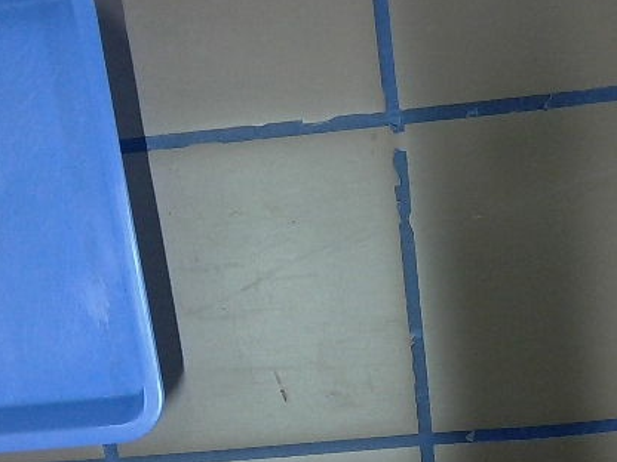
1. Give me the range from the camera to the spot at column 457, row 126.
46.1 cm
2. At what distance from the camera does the spot at column 251, row 341 appear?
50.8 cm
3. Quick one: depth of the spot at column 292, row 33?
46.3 cm
